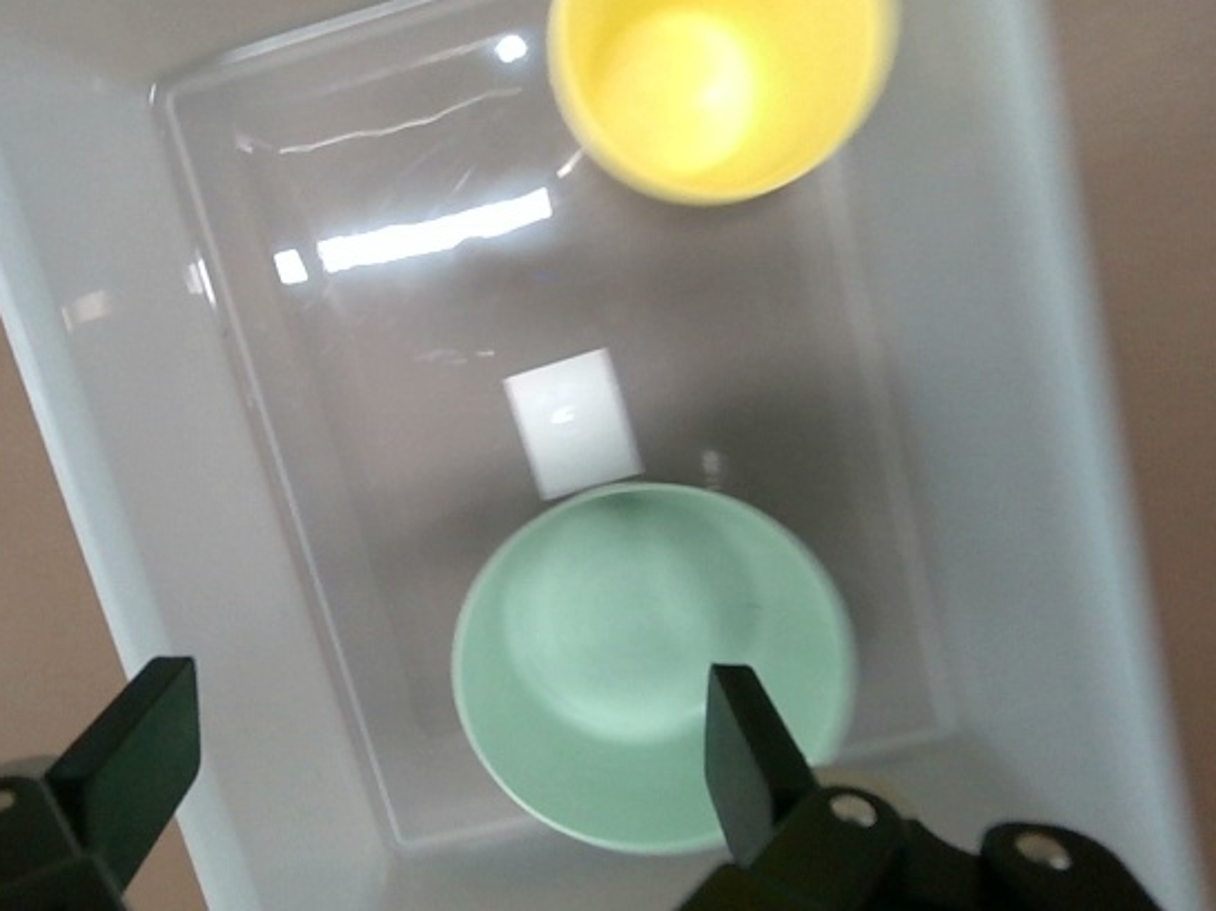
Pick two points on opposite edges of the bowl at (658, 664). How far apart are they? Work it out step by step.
Real span: about 12.3 cm
Edge pixels: (497, 783), (802, 544)
Span in pixels = sqrt((802 - 497)^2 + (783 - 544)^2) = 387 px
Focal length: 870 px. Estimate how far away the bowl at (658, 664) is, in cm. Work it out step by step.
Distance = focal length * real span / span in pixels = 870 * 12.3 / 387 = 27.7 cm
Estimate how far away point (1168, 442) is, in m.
0.284
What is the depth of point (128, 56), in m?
0.263
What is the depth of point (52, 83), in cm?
23.9
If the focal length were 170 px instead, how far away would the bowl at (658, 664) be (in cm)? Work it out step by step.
Distance = focal length * real span / span in pixels = 170 * 12.3 / 387 = 5.4 cm
